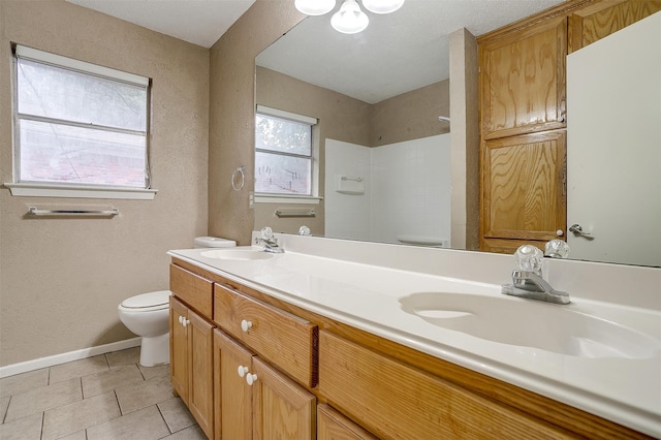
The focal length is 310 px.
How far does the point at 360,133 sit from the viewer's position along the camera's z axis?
1390mm

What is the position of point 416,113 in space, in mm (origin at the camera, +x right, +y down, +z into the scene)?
(323, -400, 1178)

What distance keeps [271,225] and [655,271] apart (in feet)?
5.46

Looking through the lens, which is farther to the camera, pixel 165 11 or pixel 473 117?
pixel 165 11

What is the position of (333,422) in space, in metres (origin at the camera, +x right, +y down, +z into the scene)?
(0.01, 0.44, 0.68)

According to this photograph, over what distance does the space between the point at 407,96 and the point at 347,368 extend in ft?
3.23

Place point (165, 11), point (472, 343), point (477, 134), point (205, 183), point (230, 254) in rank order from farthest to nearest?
point (205, 183)
point (165, 11)
point (230, 254)
point (477, 134)
point (472, 343)

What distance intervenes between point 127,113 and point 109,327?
5.33 ft

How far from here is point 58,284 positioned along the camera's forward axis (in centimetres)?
214

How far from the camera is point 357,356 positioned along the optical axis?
2.07 ft

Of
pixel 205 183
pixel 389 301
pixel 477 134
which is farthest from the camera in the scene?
pixel 205 183

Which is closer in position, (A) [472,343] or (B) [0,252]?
(A) [472,343]

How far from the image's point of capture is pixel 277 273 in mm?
1092

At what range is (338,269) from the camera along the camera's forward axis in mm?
1237

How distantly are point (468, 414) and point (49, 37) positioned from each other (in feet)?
9.86

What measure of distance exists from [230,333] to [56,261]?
1820mm

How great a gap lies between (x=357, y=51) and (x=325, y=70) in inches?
8.2

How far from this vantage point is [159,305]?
202cm

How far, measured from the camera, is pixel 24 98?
6.69 feet

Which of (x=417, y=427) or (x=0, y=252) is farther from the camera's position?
(x=0, y=252)

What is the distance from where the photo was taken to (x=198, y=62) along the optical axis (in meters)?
2.69

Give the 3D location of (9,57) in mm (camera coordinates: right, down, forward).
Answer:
(-1993, -1011, 1955)

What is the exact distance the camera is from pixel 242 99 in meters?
2.22
